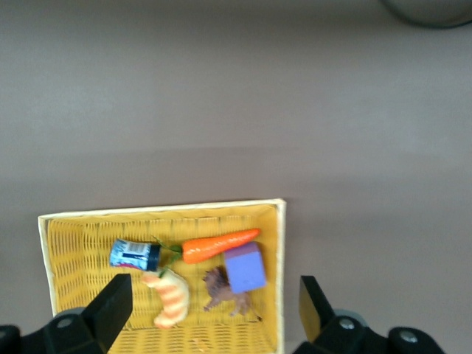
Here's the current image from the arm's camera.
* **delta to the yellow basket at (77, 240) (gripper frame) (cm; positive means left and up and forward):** [27.0, -8.9, 33.4]
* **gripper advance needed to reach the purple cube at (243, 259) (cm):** 30.4
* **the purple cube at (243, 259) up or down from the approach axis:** down
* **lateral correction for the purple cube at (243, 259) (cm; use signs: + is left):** -2.4
